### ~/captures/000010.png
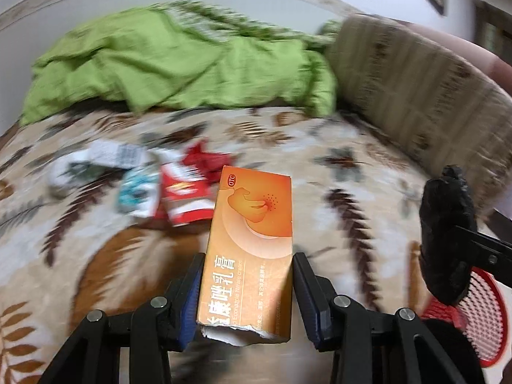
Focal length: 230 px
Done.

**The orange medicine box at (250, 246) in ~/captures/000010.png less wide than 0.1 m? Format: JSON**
{"answer": true}

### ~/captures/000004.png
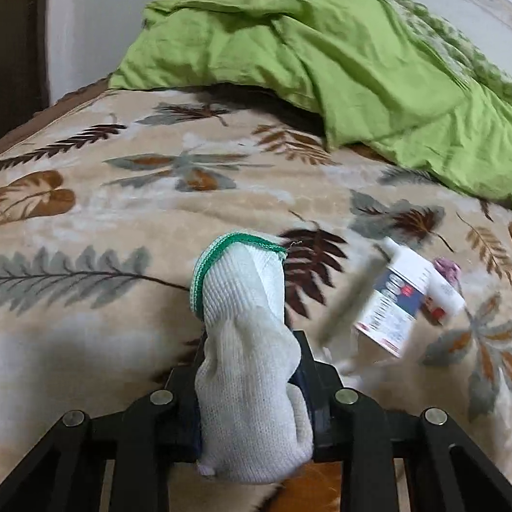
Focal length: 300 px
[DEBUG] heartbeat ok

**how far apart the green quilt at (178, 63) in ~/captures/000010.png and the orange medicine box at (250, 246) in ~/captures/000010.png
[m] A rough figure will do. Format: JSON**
{"answer_m": 0.59}

